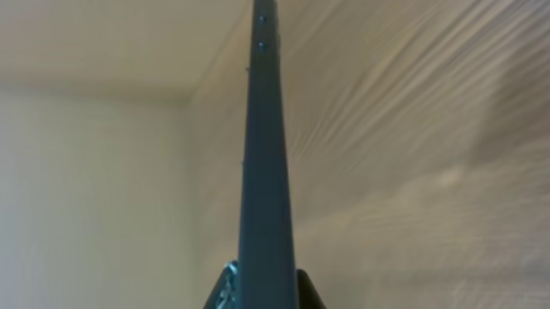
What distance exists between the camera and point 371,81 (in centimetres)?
39.7

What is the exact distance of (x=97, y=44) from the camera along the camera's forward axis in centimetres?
75.7

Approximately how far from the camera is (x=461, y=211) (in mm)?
306

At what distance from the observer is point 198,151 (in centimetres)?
100.0

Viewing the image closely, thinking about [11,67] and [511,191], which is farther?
[11,67]

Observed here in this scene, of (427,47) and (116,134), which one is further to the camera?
(116,134)

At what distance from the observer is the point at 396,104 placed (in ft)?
1.201

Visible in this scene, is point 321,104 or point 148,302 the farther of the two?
point 148,302

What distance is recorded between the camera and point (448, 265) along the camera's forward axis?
317 millimetres

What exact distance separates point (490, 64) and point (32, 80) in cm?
88.7

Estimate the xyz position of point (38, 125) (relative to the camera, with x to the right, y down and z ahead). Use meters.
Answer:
(-0.511, -0.063, 0.881)

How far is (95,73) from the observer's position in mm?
857

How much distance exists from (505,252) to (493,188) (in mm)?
43

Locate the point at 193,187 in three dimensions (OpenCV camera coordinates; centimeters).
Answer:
(-19.7, 7.9, 99.8)

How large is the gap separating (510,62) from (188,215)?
0.819 m

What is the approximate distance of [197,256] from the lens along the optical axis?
3.120 ft

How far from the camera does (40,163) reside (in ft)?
2.847

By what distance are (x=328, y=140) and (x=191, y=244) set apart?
589mm

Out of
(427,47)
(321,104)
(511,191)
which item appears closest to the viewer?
(511,191)

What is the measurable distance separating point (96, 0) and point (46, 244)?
50.4cm

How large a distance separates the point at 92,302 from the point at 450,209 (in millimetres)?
774

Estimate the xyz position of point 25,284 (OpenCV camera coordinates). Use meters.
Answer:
(-0.486, 0.253, 0.804)

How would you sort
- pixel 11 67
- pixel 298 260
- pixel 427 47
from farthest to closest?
1. pixel 11 67
2. pixel 298 260
3. pixel 427 47
